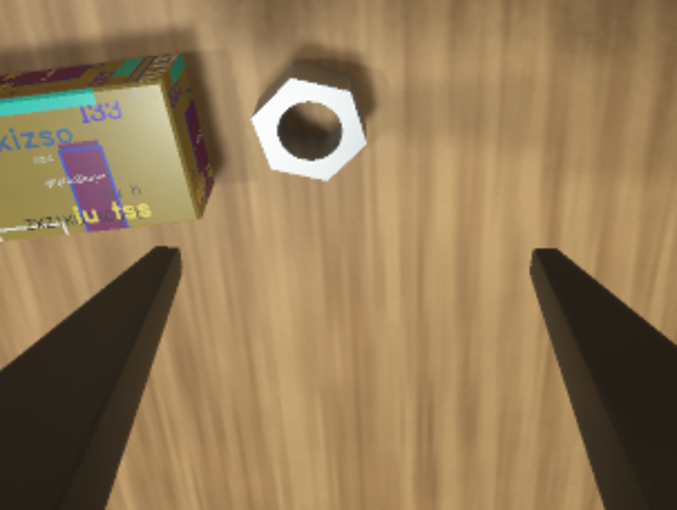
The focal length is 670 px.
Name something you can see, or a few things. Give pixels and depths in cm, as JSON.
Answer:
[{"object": "box", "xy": [72, 148], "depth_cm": 16.1}, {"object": "nut", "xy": [311, 148], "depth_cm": 17.5}]

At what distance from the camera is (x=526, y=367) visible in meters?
0.23

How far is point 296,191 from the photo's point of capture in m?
0.19

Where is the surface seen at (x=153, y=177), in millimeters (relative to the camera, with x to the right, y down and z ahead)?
(-46, -19, 165)

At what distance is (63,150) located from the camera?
0.16 metres

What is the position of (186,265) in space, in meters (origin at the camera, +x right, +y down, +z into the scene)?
(-0.046, 0.002, 0.207)

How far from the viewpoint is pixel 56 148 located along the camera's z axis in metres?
0.16

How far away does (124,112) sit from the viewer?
0.15 m

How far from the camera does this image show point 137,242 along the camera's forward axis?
7.96 inches

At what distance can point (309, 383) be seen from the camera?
235 mm

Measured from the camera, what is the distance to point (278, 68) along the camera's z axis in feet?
0.55
